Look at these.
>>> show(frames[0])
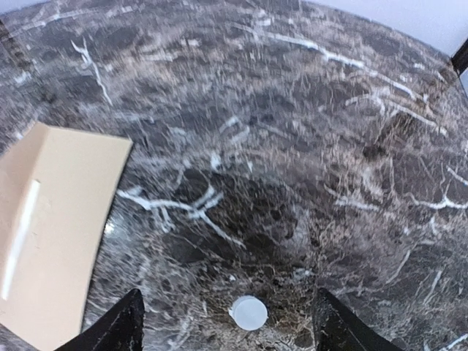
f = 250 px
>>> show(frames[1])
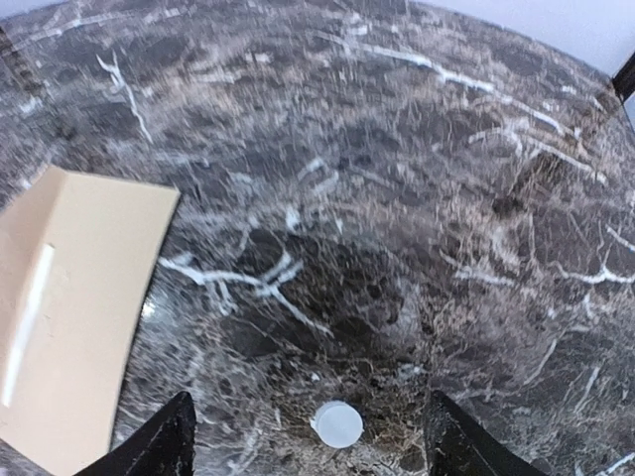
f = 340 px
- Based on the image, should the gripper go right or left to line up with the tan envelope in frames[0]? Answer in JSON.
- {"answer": "left"}
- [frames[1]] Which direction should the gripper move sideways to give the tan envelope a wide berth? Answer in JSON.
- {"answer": "right"}
